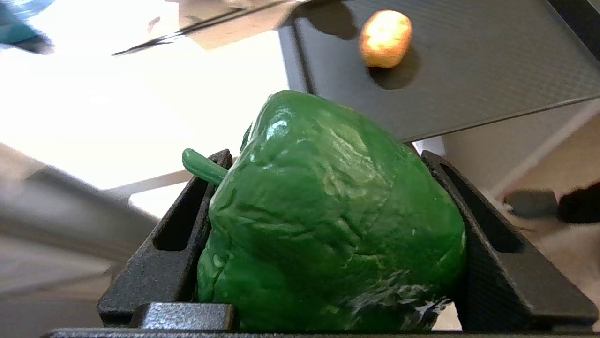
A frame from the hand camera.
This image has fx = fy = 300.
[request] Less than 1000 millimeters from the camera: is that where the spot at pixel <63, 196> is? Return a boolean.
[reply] true
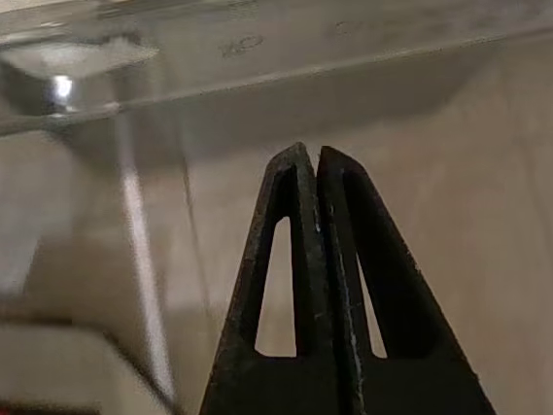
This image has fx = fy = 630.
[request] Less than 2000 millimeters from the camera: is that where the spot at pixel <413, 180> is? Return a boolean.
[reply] true
